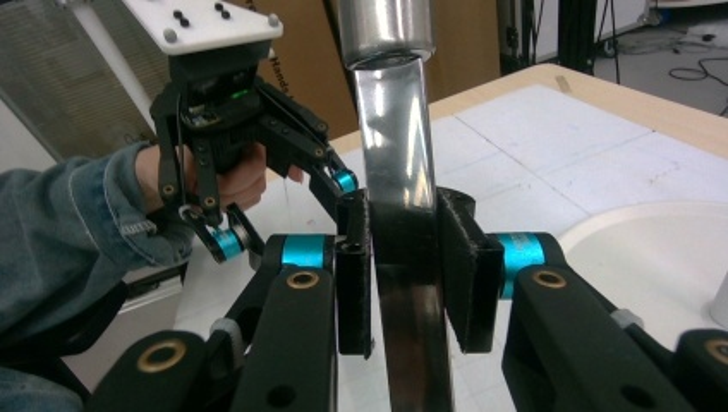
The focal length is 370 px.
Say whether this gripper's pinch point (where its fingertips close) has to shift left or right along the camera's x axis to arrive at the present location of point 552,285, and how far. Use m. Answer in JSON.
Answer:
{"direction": "right", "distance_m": 0.024}

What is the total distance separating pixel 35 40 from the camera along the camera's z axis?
2130 mm

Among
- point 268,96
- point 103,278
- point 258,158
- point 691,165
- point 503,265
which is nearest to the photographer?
point 503,265

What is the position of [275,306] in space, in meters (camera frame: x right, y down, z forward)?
(-0.015, 0.017, 0.061)

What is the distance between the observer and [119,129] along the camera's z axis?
2.484 metres

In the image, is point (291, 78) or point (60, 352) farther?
point (291, 78)

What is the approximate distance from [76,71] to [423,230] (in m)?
2.910

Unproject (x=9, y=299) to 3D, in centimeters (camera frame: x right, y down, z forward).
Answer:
(-31.5, 8.4, 33.0)

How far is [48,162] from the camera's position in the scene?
8.091 ft

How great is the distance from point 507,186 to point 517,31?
195.4cm

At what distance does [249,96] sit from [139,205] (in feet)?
0.506

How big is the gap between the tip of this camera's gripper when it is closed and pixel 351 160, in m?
0.396

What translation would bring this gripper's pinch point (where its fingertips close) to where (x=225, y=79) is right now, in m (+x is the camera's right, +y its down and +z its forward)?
(-0.093, -0.082, 0.112)

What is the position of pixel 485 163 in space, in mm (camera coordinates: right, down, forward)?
(132, -45, 409)

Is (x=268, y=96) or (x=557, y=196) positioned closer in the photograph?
(x=268, y=96)

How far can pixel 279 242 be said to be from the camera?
0.271 ft

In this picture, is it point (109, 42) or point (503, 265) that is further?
point (109, 42)

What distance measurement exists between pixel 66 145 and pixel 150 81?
71.6 cm

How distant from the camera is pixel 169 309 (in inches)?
55.77

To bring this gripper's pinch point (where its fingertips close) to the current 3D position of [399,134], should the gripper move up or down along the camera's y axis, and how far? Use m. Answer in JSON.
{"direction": "up", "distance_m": 0.024}

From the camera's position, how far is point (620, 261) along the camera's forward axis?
25.2 centimetres

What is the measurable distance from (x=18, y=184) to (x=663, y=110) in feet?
2.186

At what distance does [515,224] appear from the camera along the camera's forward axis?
12.74 inches

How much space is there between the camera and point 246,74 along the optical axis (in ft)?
0.763

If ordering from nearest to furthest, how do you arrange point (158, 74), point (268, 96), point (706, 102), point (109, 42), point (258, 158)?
point (268, 96)
point (258, 158)
point (706, 102)
point (109, 42)
point (158, 74)

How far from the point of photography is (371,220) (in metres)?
0.095

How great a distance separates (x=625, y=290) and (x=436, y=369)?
0.673ft
